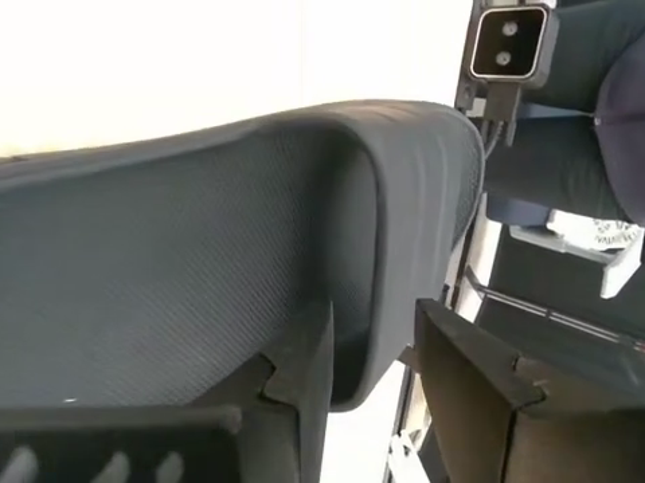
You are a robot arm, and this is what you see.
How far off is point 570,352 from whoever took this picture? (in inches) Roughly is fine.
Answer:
78
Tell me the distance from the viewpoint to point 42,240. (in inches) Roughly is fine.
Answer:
5
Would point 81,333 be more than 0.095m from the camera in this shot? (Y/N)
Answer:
Y
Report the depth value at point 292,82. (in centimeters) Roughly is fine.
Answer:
18
